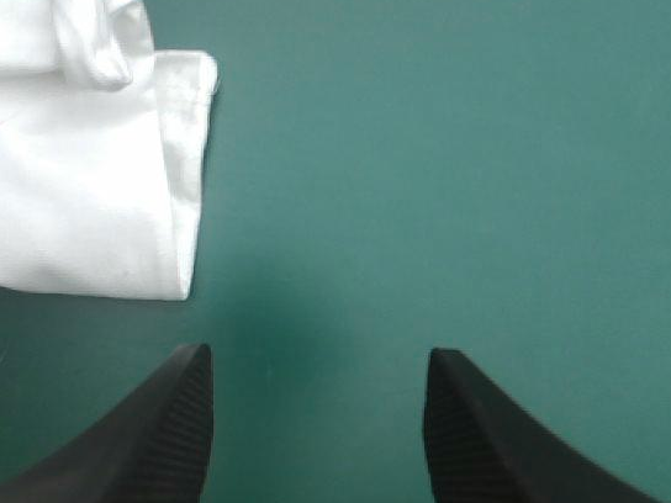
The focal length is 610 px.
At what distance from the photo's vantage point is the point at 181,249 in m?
0.270

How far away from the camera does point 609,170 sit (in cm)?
30.4

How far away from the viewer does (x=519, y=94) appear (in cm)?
30.0

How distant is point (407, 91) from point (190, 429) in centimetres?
22.8

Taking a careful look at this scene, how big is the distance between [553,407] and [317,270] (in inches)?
4.96

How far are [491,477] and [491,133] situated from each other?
0.236 meters

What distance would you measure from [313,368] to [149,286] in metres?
0.081

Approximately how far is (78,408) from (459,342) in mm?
172

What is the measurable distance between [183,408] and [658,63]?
1.008 ft

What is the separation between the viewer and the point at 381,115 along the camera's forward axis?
292 millimetres

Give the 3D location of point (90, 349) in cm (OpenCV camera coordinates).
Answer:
(-10.7, 4.3, 26.6)

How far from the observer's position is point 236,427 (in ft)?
0.892

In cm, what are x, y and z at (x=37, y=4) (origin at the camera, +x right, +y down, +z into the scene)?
(-10.9, -9.1, 21.9)

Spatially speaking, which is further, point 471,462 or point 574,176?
point 574,176

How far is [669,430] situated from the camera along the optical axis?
0.972ft

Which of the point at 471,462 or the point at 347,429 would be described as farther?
the point at 347,429

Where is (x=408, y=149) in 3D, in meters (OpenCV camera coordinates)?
(0.035, -0.049, 0.292)

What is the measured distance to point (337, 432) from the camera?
277 millimetres

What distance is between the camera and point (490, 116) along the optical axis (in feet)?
0.979

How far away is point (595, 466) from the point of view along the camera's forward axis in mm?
82
